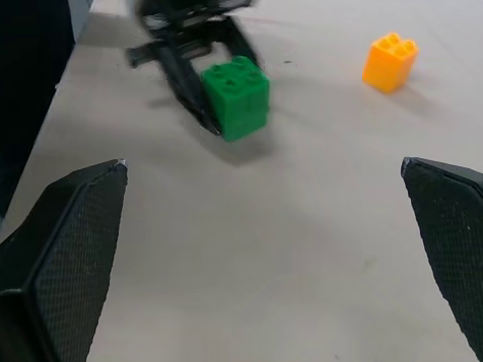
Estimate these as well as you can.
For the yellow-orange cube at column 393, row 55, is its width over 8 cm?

No

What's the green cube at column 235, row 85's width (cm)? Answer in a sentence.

From the image, the width of the green cube at column 235, row 85 is estimated at 4.0 cm.

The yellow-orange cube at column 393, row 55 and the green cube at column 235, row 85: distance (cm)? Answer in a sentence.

The yellow-orange cube at column 393, row 55 and the green cube at column 235, row 85 sit about 15.8 cm from each other.

